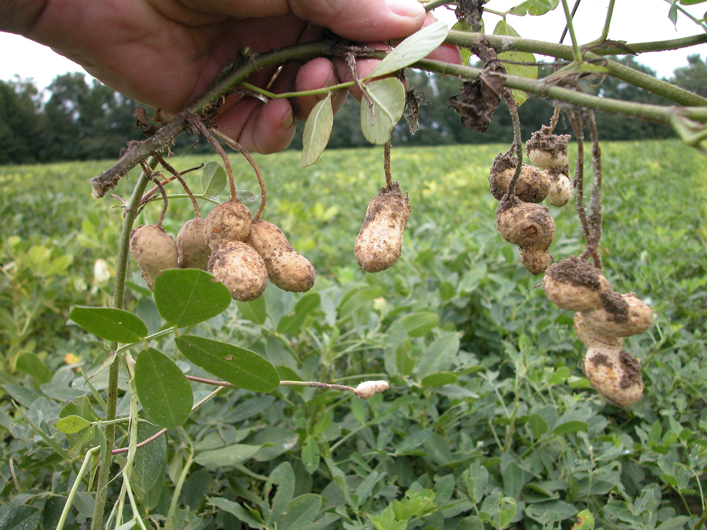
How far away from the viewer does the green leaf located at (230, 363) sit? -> 21.9 centimeters.
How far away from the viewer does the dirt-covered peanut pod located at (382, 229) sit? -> 23.7 centimeters.
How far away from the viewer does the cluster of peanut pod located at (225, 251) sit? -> 22.7 centimeters.
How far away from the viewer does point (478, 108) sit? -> 23.0 centimeters.
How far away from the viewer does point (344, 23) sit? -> 29.7 centimeters.
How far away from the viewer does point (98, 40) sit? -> 33.7 centimeters.
